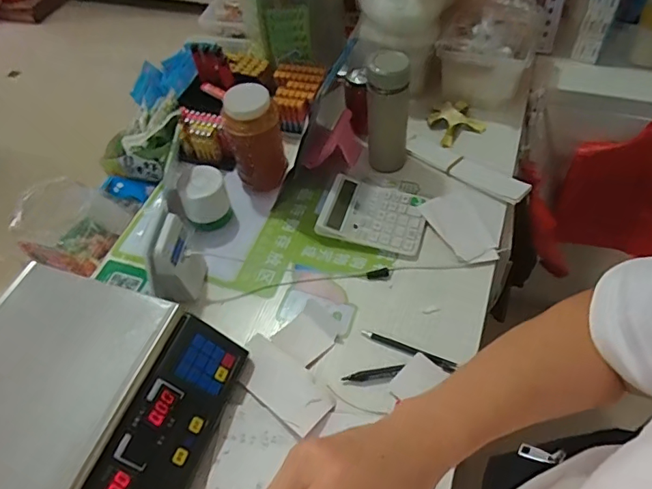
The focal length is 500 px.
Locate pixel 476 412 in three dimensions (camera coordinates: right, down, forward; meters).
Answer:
(0.093, 0.105, 0.308)

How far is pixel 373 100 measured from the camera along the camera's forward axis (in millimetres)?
760

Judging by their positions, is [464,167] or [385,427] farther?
[464,167]

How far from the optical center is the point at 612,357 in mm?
328

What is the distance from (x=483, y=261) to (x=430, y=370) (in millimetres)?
197

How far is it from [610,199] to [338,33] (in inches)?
27.39

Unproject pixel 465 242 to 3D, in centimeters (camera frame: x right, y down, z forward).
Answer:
(21.4, -0.4, 75.9)

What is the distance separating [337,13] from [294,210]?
45.5 centimetres

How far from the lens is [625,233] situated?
1162mm

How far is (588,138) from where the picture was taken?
1008mm

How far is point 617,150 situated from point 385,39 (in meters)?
0.534

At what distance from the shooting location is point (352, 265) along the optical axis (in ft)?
2.489

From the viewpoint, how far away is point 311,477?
0.248 metres

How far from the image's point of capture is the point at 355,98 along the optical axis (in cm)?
85.5

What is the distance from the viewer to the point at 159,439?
562 mm

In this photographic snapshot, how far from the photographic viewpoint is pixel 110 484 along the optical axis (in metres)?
0.524

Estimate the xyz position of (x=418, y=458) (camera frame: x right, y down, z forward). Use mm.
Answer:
(51, 119, 276)

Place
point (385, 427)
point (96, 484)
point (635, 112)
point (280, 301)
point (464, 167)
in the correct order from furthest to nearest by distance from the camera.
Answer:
point (635, 112), point (464, 167), point (280, 301), point (96, 484), point (385, 427)

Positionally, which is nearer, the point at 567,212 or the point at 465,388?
the point at 465,388

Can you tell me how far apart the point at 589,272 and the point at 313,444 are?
1134mm

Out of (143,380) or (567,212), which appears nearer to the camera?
(143,380)

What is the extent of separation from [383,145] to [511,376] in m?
0.565

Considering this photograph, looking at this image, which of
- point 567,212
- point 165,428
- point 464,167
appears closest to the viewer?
point 165,428
